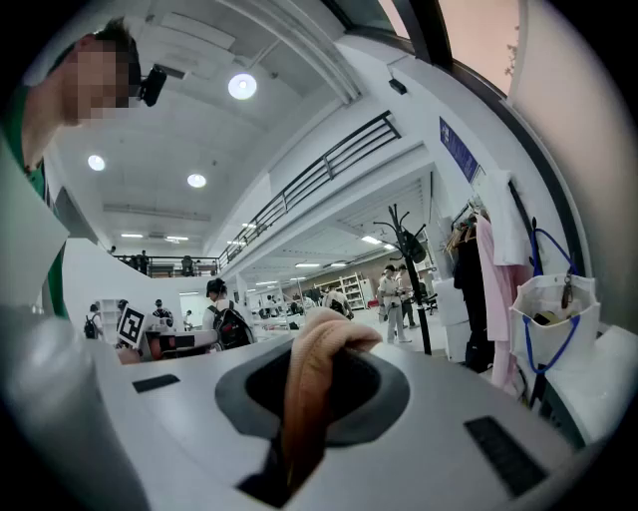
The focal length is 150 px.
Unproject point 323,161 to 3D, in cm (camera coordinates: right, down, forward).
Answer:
(7.7, -190.0, 263.1)

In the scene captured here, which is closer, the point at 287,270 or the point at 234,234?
the point at 287,270

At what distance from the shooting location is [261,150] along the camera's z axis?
149.55 inches

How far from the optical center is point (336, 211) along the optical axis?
2226 mm

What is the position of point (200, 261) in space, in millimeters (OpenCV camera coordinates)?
(-5410, 144, 5835)

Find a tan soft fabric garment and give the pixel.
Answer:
(311,385)

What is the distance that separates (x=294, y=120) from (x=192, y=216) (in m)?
5.932

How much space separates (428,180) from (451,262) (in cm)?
136.8

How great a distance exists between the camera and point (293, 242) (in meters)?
3.084

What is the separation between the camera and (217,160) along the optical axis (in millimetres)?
3704

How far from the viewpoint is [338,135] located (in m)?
2.540

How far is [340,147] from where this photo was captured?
93.40 inches

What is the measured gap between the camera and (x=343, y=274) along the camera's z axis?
5973 millimetres

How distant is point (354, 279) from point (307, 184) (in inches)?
160.40

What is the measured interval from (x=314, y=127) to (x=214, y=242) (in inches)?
257.33

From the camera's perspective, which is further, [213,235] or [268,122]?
[213,235]

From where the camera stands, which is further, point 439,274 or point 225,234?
point 225,234

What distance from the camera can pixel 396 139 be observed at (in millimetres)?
1763
